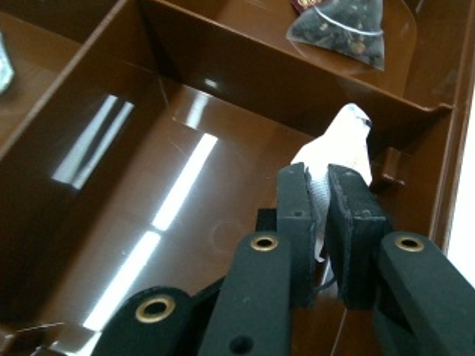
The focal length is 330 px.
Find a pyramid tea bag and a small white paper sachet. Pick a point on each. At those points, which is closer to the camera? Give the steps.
Pyramid tea bag: pixel (338, 26), depth ≈ 16.8 cm
Small white paper sachet: pixel (339, 147), depth ≈ 10.7 cm
Compare the depths: 10.7 < 16.8
Closer to the camera: small white paper sachet
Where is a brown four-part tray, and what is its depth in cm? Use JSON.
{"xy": [165, 102], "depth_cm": 15.7}
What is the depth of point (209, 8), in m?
0.18
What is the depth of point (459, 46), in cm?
13.0
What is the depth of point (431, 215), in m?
0.10
